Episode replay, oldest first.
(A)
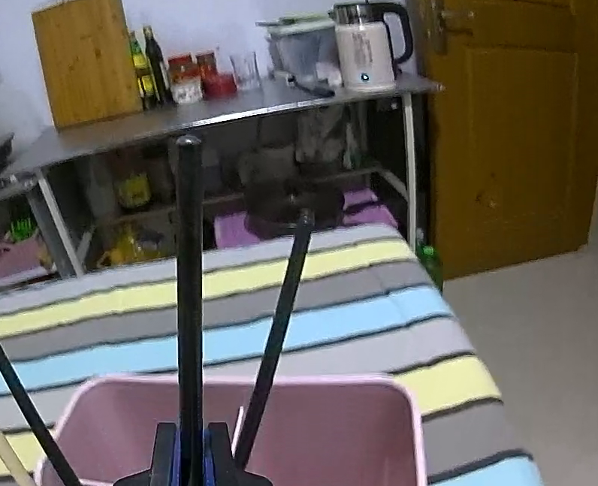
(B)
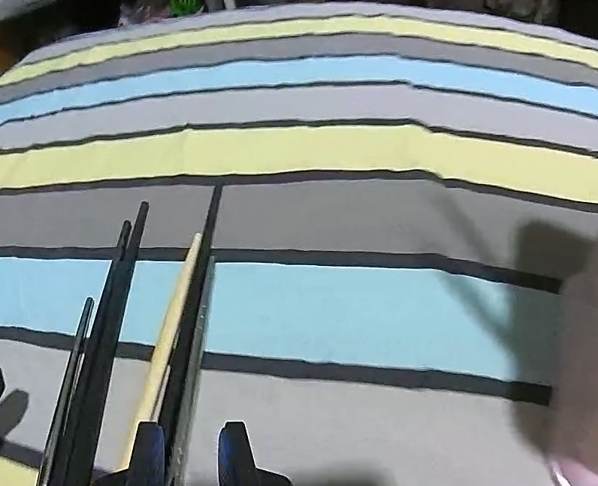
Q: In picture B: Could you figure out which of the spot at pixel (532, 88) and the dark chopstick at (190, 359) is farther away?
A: spot at pixel (532, 88)
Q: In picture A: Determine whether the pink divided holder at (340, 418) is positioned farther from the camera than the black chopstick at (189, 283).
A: Yep
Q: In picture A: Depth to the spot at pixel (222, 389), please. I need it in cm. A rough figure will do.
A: 19
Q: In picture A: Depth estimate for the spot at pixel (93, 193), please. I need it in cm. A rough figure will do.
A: 140
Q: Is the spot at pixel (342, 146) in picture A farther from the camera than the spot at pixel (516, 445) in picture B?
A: Yep
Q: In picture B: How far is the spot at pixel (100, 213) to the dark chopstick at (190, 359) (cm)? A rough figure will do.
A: 11
